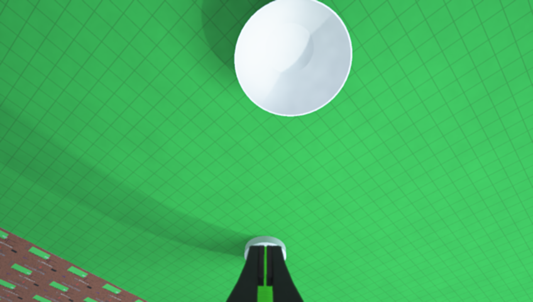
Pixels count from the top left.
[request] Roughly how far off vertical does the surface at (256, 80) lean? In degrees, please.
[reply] 30
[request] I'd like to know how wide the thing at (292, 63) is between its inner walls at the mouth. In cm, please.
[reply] 13.3
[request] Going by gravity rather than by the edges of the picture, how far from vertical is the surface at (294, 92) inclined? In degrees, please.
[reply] 34
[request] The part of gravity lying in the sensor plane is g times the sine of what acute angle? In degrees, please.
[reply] 33
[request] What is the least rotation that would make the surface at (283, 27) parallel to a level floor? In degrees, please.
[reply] 1
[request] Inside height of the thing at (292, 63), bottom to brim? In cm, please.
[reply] 6.7
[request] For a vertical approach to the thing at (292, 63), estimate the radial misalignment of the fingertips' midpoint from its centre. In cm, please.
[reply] 3.0
